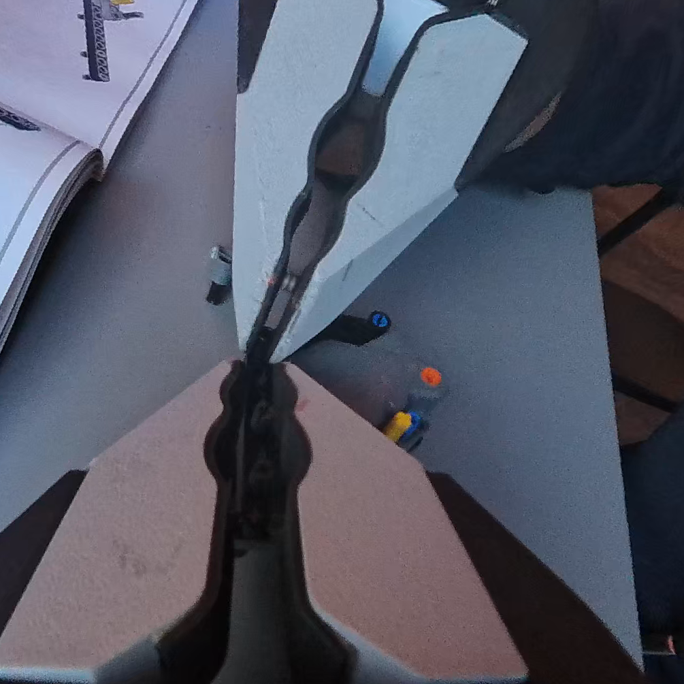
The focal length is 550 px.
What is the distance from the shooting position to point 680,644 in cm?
24.6

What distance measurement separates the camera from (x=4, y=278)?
5.34 inches

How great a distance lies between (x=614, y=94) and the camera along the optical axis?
32.1cm

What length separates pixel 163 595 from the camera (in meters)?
0.066

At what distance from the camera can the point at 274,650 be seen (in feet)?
0.464

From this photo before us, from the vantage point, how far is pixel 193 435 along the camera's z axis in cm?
9.9

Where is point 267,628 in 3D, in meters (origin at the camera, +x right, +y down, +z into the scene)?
(-0.022, 0.082, 0.144)

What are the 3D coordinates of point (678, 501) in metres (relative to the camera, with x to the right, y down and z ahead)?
(0.168, 0.087, 0.304)

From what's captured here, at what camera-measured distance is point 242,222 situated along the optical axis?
14.6 centimetres

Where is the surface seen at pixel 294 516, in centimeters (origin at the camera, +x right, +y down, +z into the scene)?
(-0.9, 2.8, 8.4)

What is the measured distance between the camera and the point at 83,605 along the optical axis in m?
0.063

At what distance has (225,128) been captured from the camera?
24.8 cm

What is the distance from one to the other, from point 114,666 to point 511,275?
0.265m
